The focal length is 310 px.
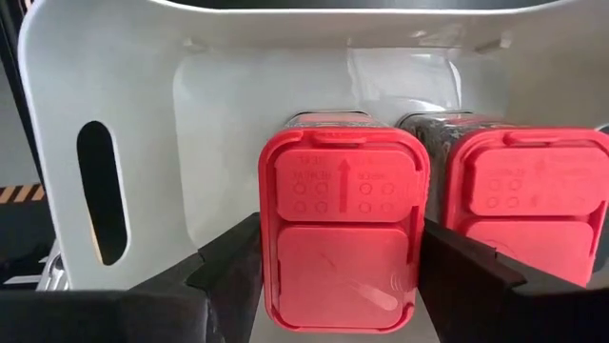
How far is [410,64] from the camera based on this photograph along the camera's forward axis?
159 mm

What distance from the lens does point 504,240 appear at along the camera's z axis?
3.71 inches

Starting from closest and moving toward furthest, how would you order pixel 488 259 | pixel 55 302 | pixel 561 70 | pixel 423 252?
pixel 55 302
pixel 488 259
pixel 423 252
pixel 561 70

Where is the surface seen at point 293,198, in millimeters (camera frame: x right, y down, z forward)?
(-4, 7, 86)

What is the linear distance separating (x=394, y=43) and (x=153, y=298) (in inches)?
5.99

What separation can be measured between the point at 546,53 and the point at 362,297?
6.02 inches

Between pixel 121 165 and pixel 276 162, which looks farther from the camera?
pixel 121 165

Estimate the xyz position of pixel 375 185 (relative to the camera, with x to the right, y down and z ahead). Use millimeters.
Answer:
(18, 3, 84)

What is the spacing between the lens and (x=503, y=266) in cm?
6.7

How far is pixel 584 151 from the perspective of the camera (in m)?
0.087

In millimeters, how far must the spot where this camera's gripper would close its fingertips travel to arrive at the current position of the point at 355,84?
86

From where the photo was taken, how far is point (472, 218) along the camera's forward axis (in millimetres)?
95

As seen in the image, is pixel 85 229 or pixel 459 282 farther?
pixel 85 229

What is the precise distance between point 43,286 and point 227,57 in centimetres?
17.4

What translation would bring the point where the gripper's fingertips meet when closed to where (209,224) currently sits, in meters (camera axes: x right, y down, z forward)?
(-0.070, 0.012, 0.076)

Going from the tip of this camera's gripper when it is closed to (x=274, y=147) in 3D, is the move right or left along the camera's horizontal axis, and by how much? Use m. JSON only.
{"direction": "left", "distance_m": 0.020}

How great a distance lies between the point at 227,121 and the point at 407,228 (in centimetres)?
11.7

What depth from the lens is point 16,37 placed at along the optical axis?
0.525ft

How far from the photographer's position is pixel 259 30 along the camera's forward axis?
142 millimetres

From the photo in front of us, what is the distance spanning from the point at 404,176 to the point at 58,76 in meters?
0.111

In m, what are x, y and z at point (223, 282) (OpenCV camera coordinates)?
(-0.019, 0.024, 0.068)

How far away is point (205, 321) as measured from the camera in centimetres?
6.1

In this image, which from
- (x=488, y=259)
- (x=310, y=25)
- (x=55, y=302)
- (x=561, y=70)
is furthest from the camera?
(x=561, y=70)

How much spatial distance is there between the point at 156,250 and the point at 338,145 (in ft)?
0.401

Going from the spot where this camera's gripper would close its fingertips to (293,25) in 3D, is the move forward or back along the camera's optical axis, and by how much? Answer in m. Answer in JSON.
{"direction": "forward", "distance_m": 0.020}

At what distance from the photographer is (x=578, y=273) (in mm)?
97
